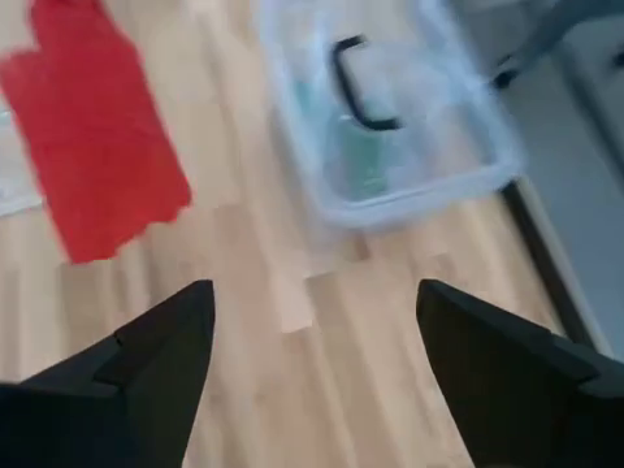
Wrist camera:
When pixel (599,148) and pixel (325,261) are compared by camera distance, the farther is pixel (599,148).
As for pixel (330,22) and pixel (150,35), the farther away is pixel (150,35).
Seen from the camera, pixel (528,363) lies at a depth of 0.069 m.
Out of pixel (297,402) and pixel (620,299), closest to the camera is pixel (297,402).
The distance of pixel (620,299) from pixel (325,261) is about 1.336 m.
